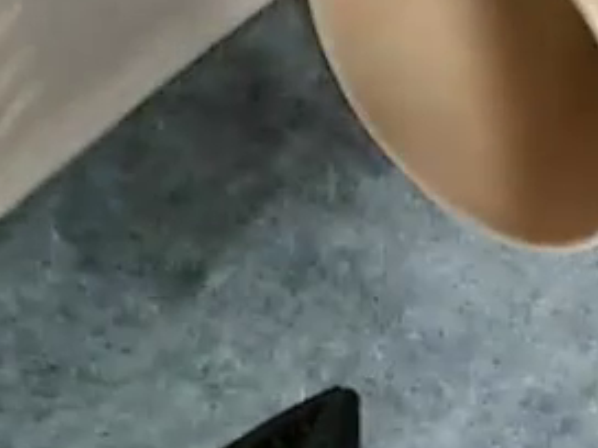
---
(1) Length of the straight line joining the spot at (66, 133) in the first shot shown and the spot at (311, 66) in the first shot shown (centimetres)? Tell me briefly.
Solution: About 5.0 cm apart.
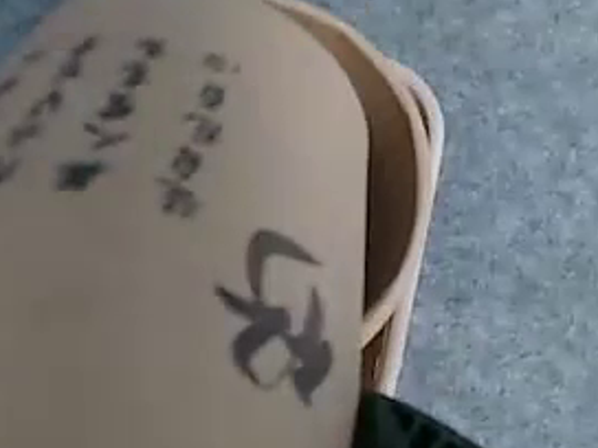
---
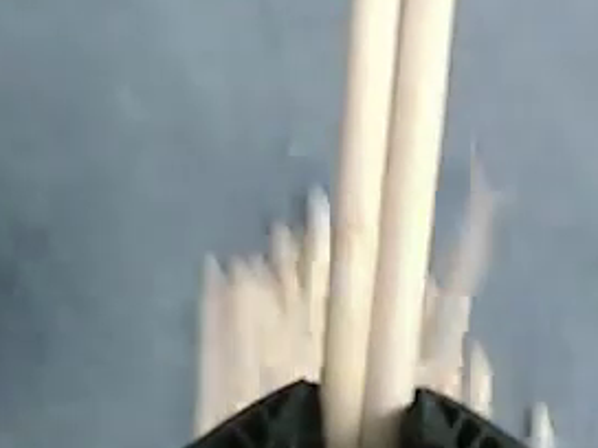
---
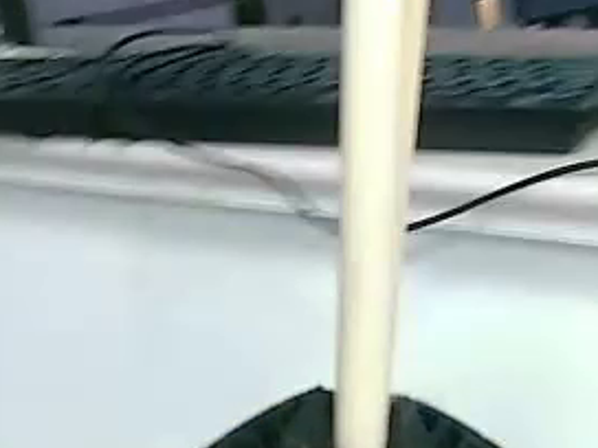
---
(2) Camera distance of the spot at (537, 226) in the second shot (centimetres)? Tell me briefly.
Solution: Around 36.3 cm.
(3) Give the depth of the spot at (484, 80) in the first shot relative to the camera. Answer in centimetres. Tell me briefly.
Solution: Somewhere near 20.4 cm.
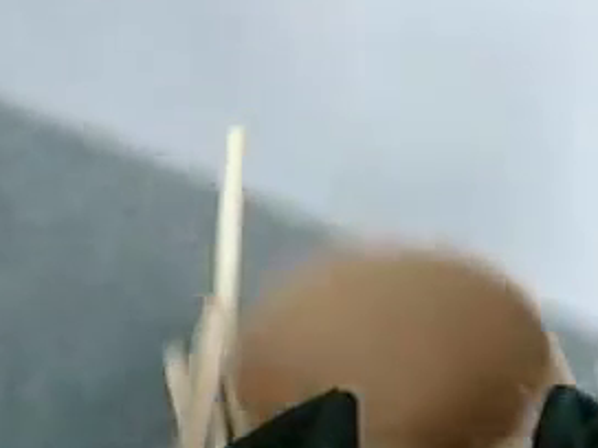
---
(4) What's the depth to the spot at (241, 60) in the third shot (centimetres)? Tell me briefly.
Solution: Its depth is about 33.1 cm.
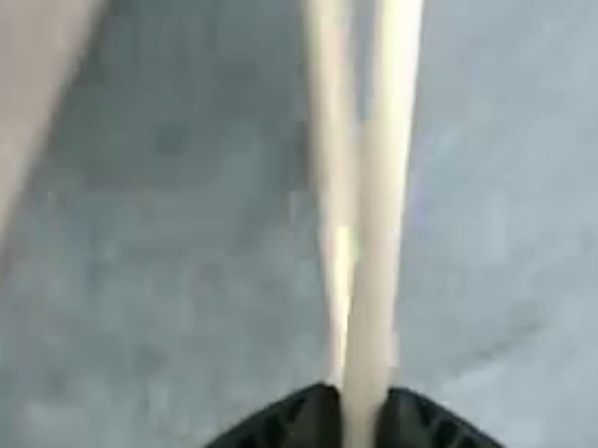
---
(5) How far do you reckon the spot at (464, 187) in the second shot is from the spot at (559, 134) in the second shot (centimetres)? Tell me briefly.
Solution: Straight line: 4.4 cm.
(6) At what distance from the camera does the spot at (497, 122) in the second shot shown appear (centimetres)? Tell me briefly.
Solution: Around 37.9 cm.
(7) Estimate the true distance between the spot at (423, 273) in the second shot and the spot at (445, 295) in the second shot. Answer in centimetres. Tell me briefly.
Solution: About 1.1 cm.
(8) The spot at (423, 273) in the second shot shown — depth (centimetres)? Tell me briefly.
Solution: Maybe 35.9 cm.
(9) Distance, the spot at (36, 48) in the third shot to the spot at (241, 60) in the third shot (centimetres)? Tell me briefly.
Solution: Around 6.4 cm, point to point.
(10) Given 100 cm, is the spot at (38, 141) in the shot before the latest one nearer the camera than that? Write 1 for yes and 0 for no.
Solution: 1
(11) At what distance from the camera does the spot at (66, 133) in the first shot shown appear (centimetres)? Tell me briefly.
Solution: Depth: 18.4 cm.
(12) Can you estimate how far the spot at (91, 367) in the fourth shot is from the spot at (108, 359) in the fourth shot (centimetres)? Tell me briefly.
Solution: Approximately 1.7 cm.
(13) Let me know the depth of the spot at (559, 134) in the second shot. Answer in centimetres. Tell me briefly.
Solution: Around 37.6 cm.
